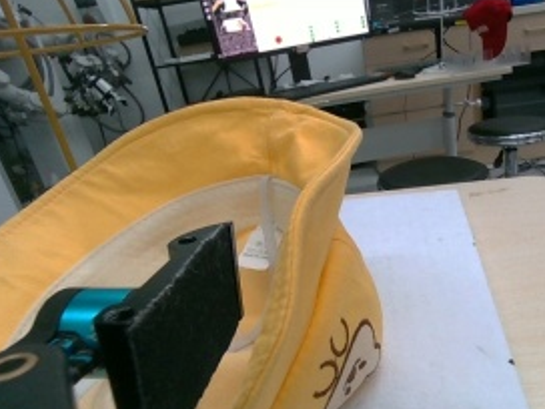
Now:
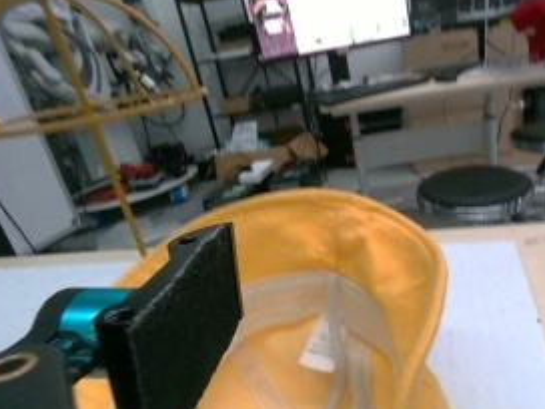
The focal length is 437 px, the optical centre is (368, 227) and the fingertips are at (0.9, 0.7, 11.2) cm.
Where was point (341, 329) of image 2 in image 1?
[276, 235]
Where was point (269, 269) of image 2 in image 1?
[205, 179]
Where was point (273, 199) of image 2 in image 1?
[207, 107]
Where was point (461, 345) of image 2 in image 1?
[399, 265]
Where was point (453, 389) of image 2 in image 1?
[389, 296]
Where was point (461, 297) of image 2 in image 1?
[403, 231]
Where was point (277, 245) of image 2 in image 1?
[211, 153]
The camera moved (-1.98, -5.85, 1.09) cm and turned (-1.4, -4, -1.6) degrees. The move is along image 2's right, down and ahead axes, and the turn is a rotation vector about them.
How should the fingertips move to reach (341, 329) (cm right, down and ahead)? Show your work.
Match in image 1: (276, 235)
Lens distortion: small
With the camera's turn undone = (276, 235) rotated by (1.4, 4, 1.6) degrees = (307, 222)
Shift in y = 222 − 329 = -107 px
Pixels from centre = 222 − 227 = -5 px
Depth = (focal length × move down − pixels from centre × move ahead) / shift = (437 × (-5.85) − (-5) × 1.09) / (-107) = (-2556.45 − (-5.45)) / (-107) = -2551 / (-107) = 23.8 cm
Right of the camera = (x − centre x) × depth / focal length = (341 − 368) × 23.8 / 437 = -1.5 cm
Down from the camera = (y − centre y) × depth / focal length = (329 − 227) × 23.8 / 437 = 5.6 cm
Offset = (right, down, depth) − fingertips = (-1.5, 5.6, 23.8) − (0.9, 0.7, 11.2) = (-2.4, 4.9, 12.6) cm
Would closing now pinch that exact spot? no
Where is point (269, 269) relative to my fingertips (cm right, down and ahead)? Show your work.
Match in image 1: (205, 179)
Lens distortion: small
With the camera's turn undone = (205, 179) rotated by (1.4, 4, 1.6) degrees = (240, 165)
Shift in y = 165 − 269 = -104 px
Pixels from centre = 165 − 227 = -62 px
Depth = (focal length × move down − pixels from centre × move ahead) / shift = (437 × (-5.85) − (-62) × 1.09) / (-104) = (-2556.45 − (-67.58)) / (-104) = -2488.87 / (-104) = 23.9 cm
Right of the camera = (x − centre x) × depth / focal length = (269 − 368) × 23.9 / 437 = -5.4 cm
Down from the camera = (y − centre y) × depth / focal length = (269 − 227) × 23.9 / 437 = 2.3 cm
Offset = (right, down, depth) − fingertips = (-5.4, 2.3, 23.9) − (0.9, 0.7, 11.2) = (-6.3, 1.6, 12.7) cm
Would closing now pinch that exact spot? no
